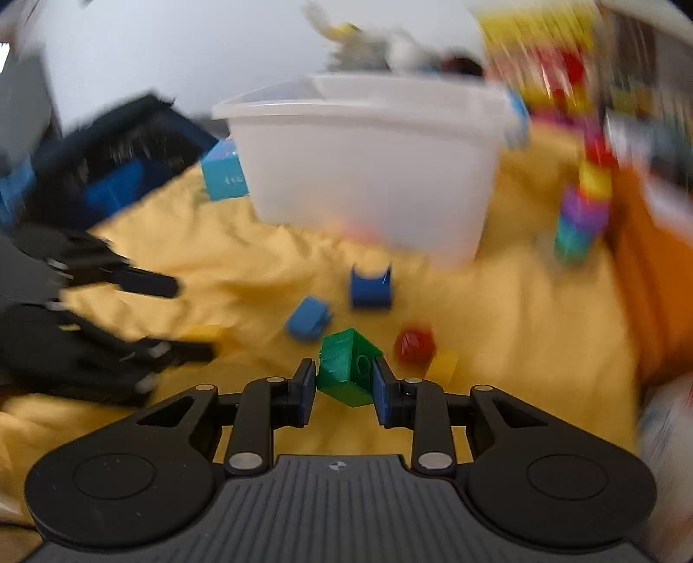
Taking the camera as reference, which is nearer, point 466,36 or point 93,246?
point 93,246

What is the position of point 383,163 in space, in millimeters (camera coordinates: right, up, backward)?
(32, 98, -234)

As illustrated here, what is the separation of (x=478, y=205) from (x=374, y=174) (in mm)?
85

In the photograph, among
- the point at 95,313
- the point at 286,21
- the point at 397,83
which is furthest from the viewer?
the point at 286,21

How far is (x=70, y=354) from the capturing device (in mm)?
104

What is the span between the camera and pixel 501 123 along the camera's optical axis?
16.7 cm

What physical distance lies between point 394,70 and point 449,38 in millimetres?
162

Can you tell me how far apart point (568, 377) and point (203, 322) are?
0.941 ft

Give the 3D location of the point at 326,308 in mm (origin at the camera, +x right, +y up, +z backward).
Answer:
(-12, -13, -238)

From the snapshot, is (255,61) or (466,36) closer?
(466,36)

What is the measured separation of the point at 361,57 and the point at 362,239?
0.50m

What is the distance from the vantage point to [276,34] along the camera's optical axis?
0.67 meters

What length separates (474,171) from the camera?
0.20 m

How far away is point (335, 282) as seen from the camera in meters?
0.26

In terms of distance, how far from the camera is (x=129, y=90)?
938mm

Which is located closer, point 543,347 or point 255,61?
point 543,347

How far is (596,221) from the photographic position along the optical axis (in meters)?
0.22

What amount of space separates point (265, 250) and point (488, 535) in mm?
291

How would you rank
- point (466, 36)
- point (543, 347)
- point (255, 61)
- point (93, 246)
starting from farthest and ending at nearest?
point (255, 61) > point (466, 36) > point (543, 347) > point (93, 246)

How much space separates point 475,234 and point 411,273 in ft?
0.21

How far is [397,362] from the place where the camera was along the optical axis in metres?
0.21

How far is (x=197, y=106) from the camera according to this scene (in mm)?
920

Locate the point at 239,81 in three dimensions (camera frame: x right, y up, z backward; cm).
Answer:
(-32.0, 64.7, -81.0)
